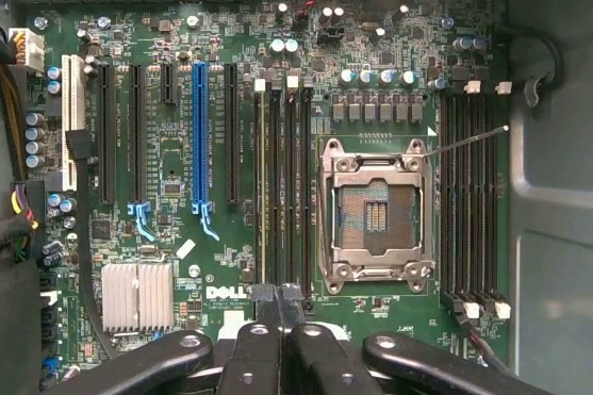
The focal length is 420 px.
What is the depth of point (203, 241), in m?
0.28
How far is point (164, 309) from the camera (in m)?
0.27
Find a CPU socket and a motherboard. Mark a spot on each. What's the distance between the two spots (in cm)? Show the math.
CPU socket: pixel (376, 201), depth ~ 27.8 cm
Motherboard: pixel (244, 121), depth ~ 27.8 cm
Gap in the image plane ~ 10.2 cm
Depth gap = 27.8 - 27.8 = 0.0 cm
Total distance = sqrt(gap in the image plane**2 + depth gap**2) = sqrt(10.2**2 + 0.0**2) = 10.2 cm
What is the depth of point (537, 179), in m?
0.26
